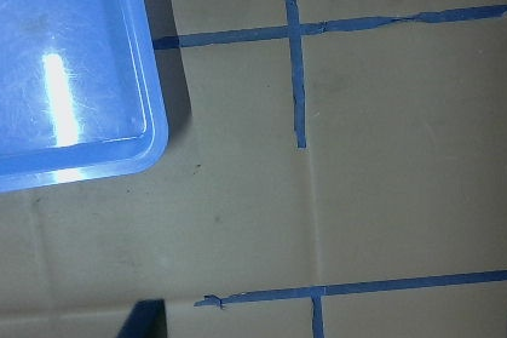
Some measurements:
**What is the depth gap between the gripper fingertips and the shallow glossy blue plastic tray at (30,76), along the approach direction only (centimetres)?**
32.5

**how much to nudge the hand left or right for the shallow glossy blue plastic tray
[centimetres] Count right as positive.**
-23.6

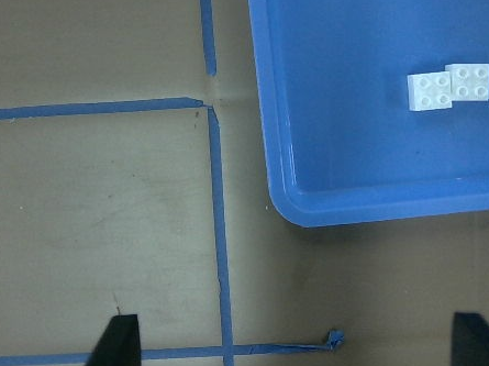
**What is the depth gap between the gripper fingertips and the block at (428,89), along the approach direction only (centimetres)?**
29.6

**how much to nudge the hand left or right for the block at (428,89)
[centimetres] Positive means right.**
13.3

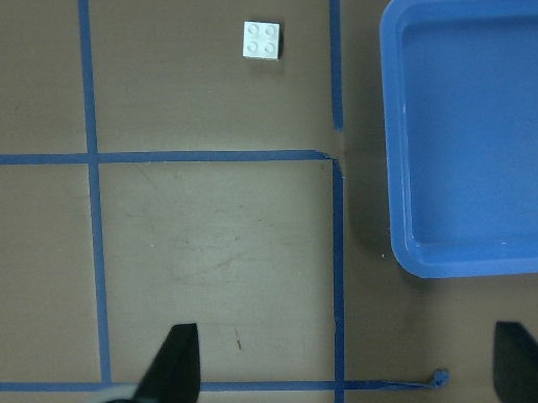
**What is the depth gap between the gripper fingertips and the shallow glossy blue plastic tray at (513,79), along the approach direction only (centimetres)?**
32.3

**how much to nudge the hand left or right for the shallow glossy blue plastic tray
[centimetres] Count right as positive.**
18.1

